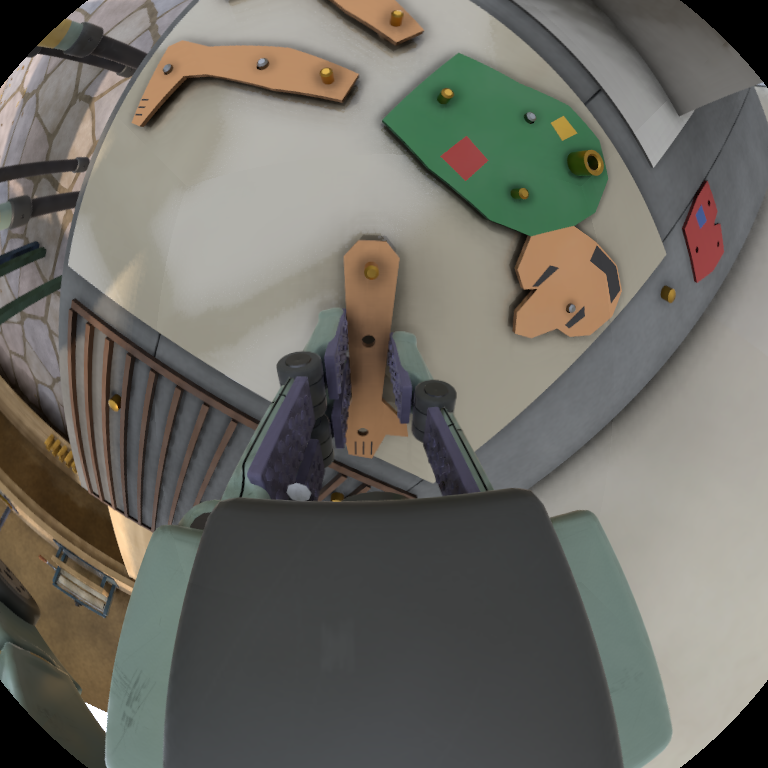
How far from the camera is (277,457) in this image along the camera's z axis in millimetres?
63

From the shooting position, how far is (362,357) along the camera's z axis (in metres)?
0.146

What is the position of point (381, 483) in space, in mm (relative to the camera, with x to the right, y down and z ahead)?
(-2, 94, 267)

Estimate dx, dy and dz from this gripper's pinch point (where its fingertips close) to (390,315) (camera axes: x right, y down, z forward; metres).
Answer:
(0.010, -0.024, 0.001)

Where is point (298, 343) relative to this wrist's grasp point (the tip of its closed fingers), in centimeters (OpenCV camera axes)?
(-4.7, -1.7, 4.4)

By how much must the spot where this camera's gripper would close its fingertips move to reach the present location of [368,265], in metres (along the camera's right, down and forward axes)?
(0.000, -0.040, -0.020)

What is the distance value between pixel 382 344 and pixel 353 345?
1.4 cm

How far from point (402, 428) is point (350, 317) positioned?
0.076 m

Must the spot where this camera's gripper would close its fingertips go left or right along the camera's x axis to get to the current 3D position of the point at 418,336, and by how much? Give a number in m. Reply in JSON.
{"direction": "right", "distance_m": 0.028}

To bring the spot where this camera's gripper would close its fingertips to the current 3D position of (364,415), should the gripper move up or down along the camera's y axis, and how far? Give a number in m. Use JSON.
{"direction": "down", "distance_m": 0.026}

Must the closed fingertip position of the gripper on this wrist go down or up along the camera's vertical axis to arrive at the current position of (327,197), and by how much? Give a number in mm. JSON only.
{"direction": "up", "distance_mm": 90}

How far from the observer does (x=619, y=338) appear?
0.197 meters

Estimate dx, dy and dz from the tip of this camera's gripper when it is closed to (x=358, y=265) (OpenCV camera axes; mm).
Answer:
(-4, -43, -13)

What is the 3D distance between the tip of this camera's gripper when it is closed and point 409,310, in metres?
0.056

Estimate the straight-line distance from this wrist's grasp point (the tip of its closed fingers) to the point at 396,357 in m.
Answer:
0.017

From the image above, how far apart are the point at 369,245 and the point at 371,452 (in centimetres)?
12.4

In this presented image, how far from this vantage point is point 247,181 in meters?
0.119

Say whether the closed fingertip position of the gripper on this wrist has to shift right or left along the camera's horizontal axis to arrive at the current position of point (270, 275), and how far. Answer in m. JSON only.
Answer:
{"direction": "left", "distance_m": 0.058}

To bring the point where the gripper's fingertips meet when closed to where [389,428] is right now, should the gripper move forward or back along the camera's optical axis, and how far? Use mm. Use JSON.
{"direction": "forward", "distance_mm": 41}

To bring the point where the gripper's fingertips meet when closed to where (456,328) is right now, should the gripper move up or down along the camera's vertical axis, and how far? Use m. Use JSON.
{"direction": "up", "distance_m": 0.027}
